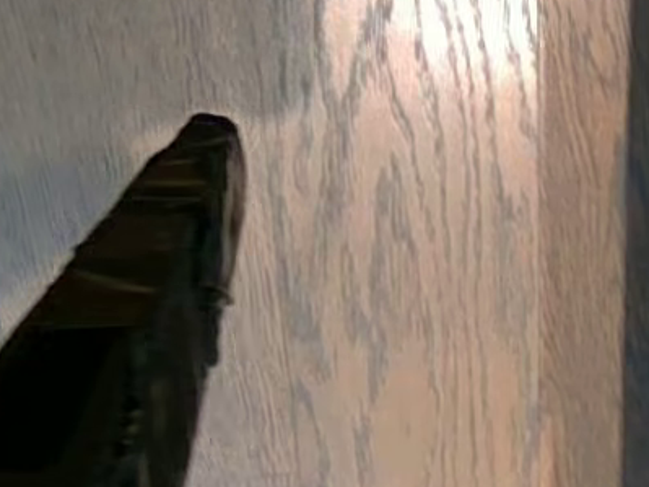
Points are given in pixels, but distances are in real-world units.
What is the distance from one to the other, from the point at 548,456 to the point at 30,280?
0.28 m

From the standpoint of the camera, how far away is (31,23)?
467 millimetres

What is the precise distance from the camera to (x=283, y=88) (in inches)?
19.01

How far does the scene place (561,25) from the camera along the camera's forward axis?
0.48 m

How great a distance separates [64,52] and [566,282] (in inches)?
10.37

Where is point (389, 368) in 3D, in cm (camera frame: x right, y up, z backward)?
(3.4, -6.4, -53.9)

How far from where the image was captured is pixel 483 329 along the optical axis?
53.5cm

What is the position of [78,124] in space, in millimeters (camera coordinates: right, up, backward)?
(-107, 53, -483)

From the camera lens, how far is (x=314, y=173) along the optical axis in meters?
0.50

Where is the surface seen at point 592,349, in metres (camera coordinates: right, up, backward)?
(0.143, -0.056, -0.544)

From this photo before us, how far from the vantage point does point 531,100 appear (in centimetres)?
49.2

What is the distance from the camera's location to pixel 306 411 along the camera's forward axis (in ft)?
1.78

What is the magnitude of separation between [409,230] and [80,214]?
0.15 metres

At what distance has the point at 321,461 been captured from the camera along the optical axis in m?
0.56

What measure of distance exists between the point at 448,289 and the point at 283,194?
9.6 cm

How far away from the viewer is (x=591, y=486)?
0.57 metres
